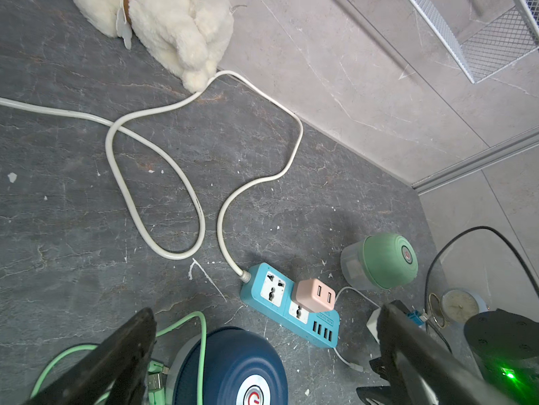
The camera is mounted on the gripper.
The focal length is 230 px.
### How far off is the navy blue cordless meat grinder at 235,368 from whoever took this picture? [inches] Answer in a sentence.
The navy blue cordless meat grinder at 235,368 is at a depth of 6.7 inches.

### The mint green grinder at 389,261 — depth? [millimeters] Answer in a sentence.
The mint green grinder at 389,261 lies at roughly 369 millimeters from the camera.

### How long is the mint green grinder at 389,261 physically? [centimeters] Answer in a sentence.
The physical length of the mint green grinder at 389,261 comes to roughly 12.7 centimeters.

